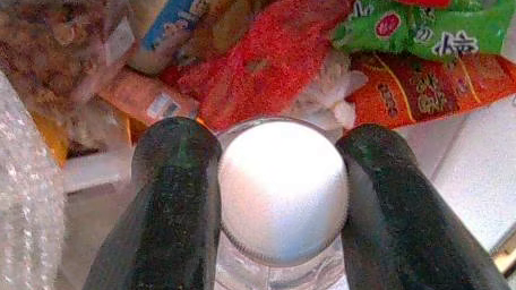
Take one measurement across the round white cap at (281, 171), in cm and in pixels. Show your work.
Physical span ≈ 2.9 cm
Edges: (278, 120), (289, 265)
Apparent span = √((289 − 278)² + (265 − 120)²) = 145 px
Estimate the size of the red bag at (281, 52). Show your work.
Physical span ≈ 15.6 cm
Edges: (200, 113), (352, 1)
Apparent span = √((352 − 200)² + (113 − 1)²) = 189 px
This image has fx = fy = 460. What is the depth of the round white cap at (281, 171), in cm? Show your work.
Depth = focal length × physical span / apparent span = 460 × 2.9 / 145 = 9.2 cm
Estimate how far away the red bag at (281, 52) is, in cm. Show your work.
Depth = focal length × physical span / apparent span = 460 × 15.6 / 189 = 38.0 cm
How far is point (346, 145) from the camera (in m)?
0.093
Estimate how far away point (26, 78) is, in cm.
32.8
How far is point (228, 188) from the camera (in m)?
0.089
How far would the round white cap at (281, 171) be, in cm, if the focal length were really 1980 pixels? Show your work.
Depth = focal length × physical span / apparent span = 1980 × 2.9 / 145 = 39.6 cm
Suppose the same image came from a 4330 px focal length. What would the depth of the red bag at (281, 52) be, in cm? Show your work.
Depth = focal length × physical span / apparent span = 4330 × 15.6 / 189 = 357.4 cm
